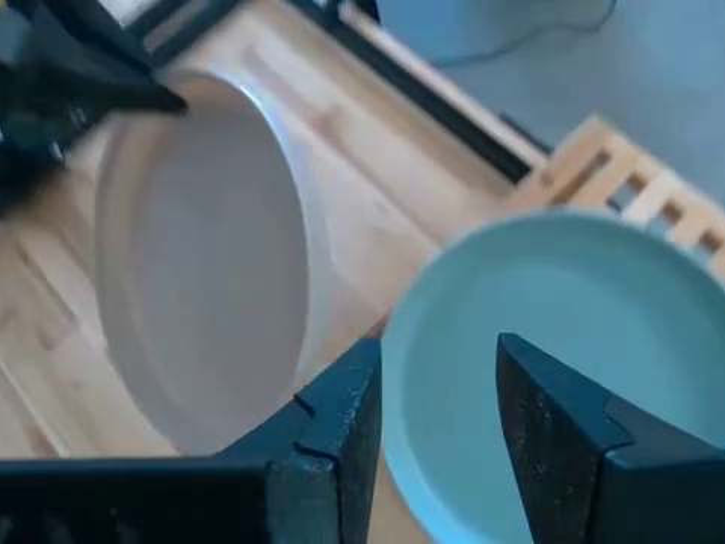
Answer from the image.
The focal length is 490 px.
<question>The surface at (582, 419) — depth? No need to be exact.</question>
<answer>It's 65 millimetres away.</answer>
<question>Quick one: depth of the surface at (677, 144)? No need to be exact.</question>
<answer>About 1330 millimetres.</answer>
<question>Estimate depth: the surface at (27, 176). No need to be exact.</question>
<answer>563 millimetres.</answer>
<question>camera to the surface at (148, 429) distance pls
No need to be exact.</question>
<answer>Looks like 474 millimetres.</answer>
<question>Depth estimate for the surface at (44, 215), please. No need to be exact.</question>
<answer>Estimated at 561 millimetres.</answer>
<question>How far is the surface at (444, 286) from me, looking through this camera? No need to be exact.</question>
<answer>Somewhere near 266 millimetres.</answer>
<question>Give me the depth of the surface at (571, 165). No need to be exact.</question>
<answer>300 millimetres.</answer>
